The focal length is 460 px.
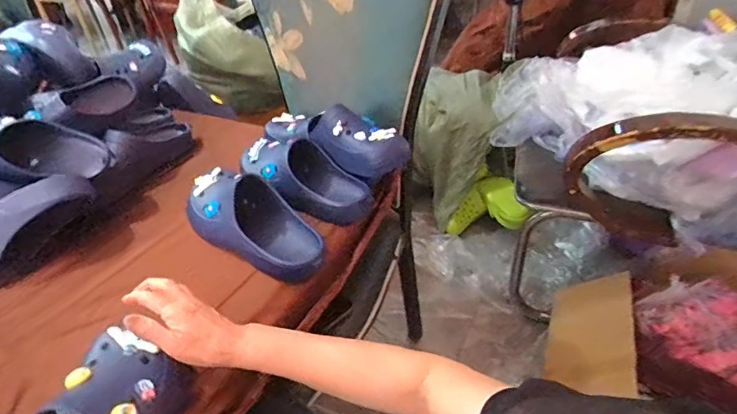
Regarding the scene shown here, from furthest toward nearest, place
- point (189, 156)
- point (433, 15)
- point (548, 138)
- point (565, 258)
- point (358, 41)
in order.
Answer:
point (565, 258)
point (548, 138)
point (189, 156)
point (358, 41)
point (433, 15)

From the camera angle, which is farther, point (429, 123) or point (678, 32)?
point (429, 123)

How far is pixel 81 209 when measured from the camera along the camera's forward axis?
744 mm

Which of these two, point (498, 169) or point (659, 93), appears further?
point (498, 169)

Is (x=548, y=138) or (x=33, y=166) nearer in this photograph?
(x=33, y=166)

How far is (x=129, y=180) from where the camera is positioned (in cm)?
88.7

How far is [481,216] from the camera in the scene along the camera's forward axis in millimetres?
1590

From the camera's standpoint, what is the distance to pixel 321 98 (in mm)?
953

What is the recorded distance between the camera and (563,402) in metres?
0.308

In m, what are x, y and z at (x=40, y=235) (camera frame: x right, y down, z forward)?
(-0.511, 0.044, 0.716)

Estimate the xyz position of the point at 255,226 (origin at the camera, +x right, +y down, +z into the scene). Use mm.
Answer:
(-182, 32, 742)

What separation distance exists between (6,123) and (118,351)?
0.502 meters

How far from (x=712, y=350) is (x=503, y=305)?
1.790 ft

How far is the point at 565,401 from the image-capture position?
1.015ft

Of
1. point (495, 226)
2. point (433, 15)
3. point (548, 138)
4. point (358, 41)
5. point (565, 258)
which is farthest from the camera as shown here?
point (495, 226)

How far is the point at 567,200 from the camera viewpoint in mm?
964

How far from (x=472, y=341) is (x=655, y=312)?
0.471 metres

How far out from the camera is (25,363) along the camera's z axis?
1.873ft

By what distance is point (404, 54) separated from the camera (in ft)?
2.633

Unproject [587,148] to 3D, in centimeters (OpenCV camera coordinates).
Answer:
(41.4, -11.0, 87.0)

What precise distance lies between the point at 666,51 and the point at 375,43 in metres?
0.787

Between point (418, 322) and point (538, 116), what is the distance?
0.609m

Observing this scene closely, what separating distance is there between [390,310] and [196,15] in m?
1.066
